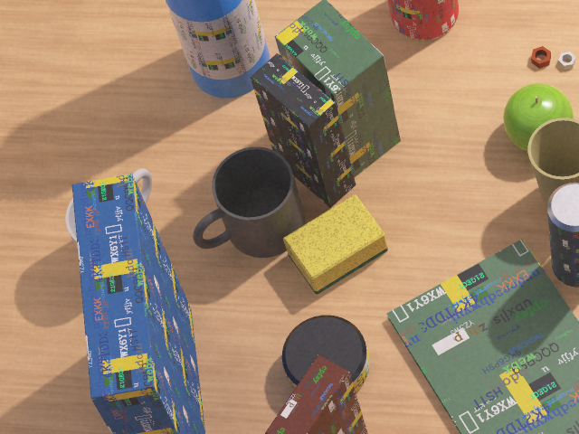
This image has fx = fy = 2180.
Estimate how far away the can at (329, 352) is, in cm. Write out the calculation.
True size ≈ 8.6 cm
Endpoints: (282, 350), (368, 354)
Apparent size = √((368 - 282)² + (354 - 350)²) = 86 px
Depth = focal length · true size / apparent size = 2180 · 8.6 / 86 = 218.0 cm
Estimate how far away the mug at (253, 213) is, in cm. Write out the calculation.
True size ≈ 11.3 cm
Endpoints: (240, 250), (276, 151)
Apparent size = √((276 - 240)² + (250 - 151)²) = 105 px
Depth = focal length · true size / apparent size = 2180 · 11.3 / 105 = 234.6 cm
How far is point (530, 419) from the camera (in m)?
2.12
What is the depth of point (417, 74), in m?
2.33
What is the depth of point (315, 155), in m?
2.17
